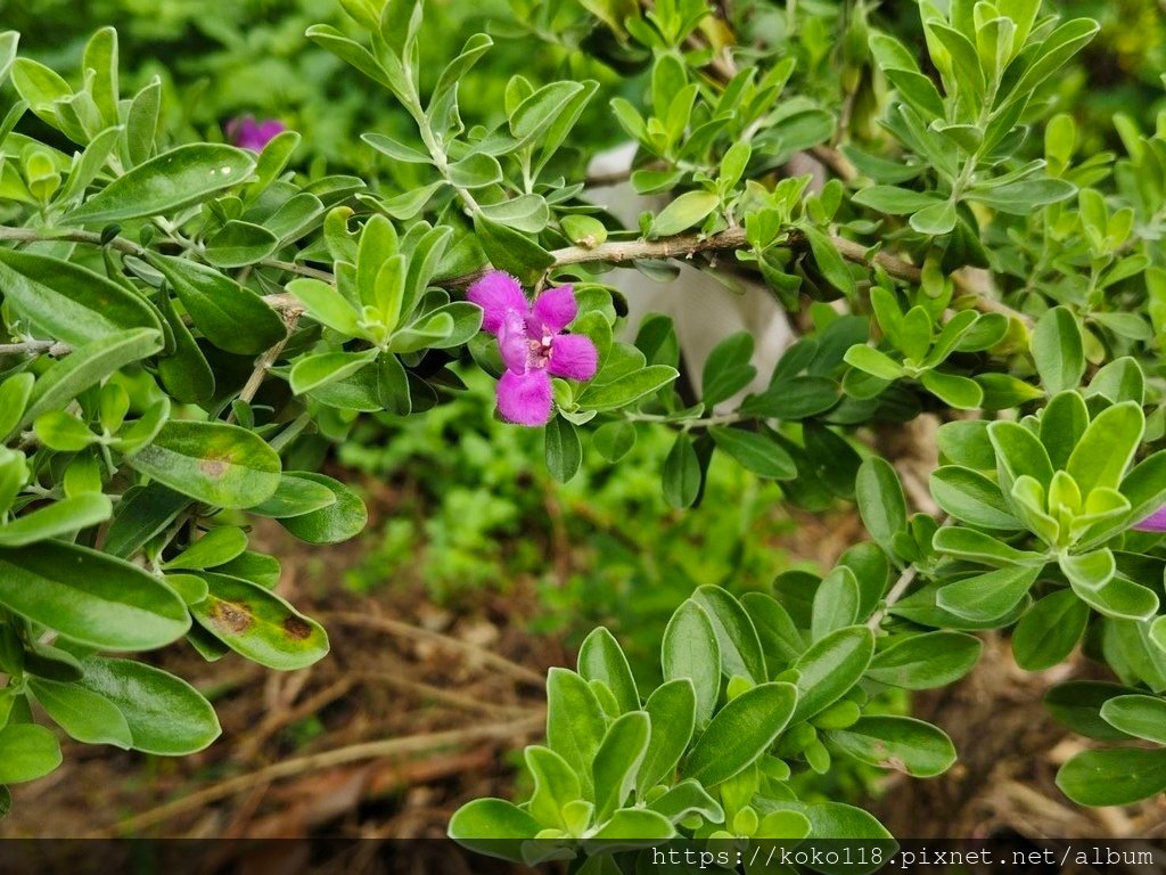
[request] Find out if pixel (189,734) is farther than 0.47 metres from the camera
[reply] Nope.
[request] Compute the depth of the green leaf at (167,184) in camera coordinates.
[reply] 0.208 metres.
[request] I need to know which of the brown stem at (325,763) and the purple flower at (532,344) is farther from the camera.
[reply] The brown stem.
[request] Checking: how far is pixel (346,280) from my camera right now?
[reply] 0.211 metres.
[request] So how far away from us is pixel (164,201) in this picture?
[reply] 0.206 metres.
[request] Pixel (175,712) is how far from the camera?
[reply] 0.202 metres.
